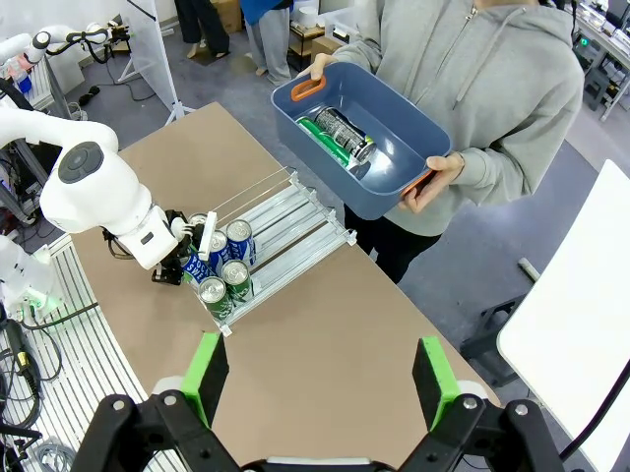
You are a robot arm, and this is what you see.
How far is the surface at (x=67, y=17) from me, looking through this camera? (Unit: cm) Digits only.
202.1
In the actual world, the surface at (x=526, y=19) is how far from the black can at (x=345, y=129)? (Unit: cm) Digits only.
37.3
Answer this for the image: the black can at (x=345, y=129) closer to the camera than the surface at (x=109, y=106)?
yes
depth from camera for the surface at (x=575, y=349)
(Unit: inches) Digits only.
29.4
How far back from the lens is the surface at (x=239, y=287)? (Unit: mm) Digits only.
654
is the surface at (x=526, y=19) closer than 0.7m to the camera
yes
